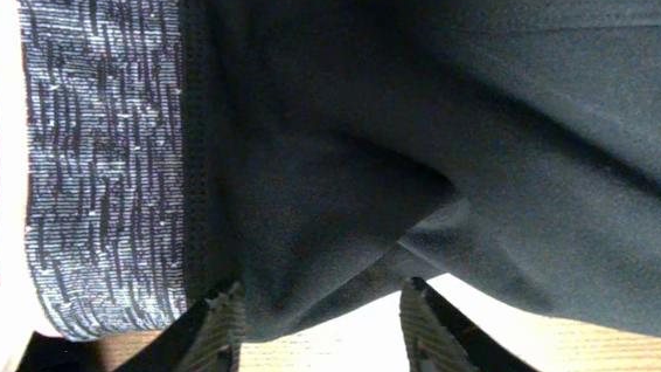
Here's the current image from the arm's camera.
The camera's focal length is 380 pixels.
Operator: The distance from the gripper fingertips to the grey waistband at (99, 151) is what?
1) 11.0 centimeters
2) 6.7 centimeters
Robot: 2) 6.7 centimeters
